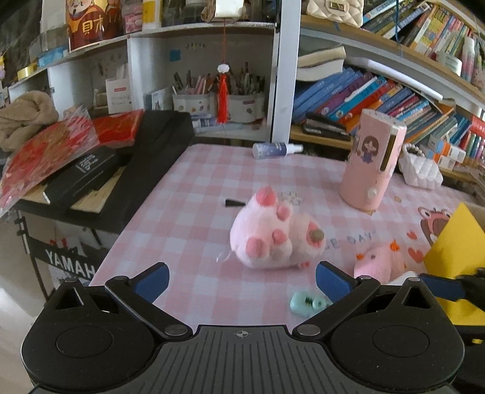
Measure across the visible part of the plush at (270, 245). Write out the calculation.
Actual size ~ 7.5 cm
Edges: (254, 268), (295, 212)
Size in the image = sqrt((295 - 254)**2 + (268 - 212)**2) = 69 px
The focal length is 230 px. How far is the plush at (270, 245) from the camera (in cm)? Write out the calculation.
Depth = focal length * actual size / size in the image = 230 * 7.5 / 69 = 25.0 cm
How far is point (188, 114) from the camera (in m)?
0.53
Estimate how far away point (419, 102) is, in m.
0.44
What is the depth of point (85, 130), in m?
0.45
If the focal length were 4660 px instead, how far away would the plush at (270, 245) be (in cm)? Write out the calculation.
Depth = focal length * actual size / size in the image = 4660 * 7.5 / 69 = 506.5 cm
